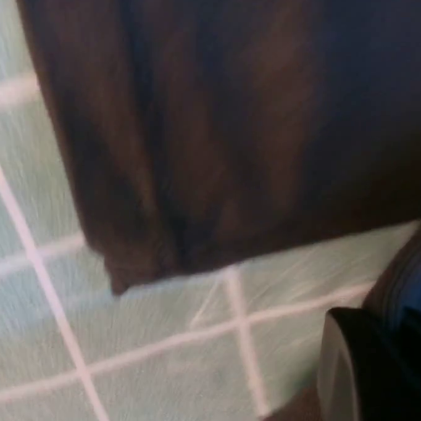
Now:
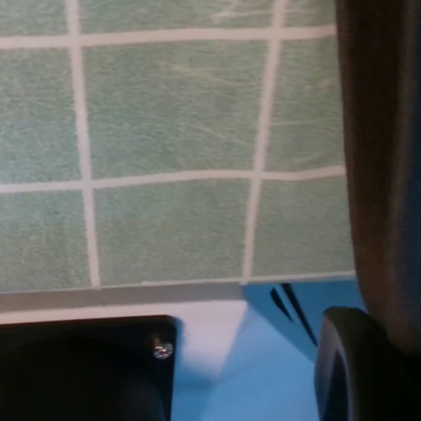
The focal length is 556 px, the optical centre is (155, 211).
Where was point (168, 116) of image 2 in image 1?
[171, 392]
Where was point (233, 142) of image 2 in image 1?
[233, 397]
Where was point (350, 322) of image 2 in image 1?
on the gripper
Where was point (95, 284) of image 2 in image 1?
out of view
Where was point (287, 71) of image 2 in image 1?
[262, 341]
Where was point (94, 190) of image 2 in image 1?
out of view
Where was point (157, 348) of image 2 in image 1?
out of view
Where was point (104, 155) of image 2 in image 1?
out of view
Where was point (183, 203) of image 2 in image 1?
out of view
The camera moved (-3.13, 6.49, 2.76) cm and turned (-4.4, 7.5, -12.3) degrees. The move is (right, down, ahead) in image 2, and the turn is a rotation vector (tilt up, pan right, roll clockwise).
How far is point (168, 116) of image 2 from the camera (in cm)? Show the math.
Match in image 1: (171, 392)
Lens distortion: small
Corrected for the turn = (171, 392) rotated by (4.4, -7.5, 12.3) degrees = (65, 339)
Disparity in y = 339 - 116 = 223 px
Pixels from centre = 339 - 211 = 128 px
Depth = (focal length * move down - pixels from centre * move ahead) / disparity = (556 * 6.49 - 128 * 2.76) / 223 = (3608.44 - 353.28) / 223 = 3255.16 / 223 = 14.6 cm
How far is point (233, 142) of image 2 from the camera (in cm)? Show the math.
Match in image 1: (233, 397)
Lens distortion: small
Corrected for the turn = (233, 397) rotated by (4.4, -7.5, 12.3) degrees = (124, 354)
Disparity in y = 354 - 142 = 212 px
Pixels from centre = 354 - 211 = 143 px
Depth = (focal length * move down - pixels from centre * move ahead) / disparity = (556 * 6.49 - 143 * 2.76) / 212 = (3608.44 - 394.68) / 212 = 3213.76 / 212 = 15.2 cm
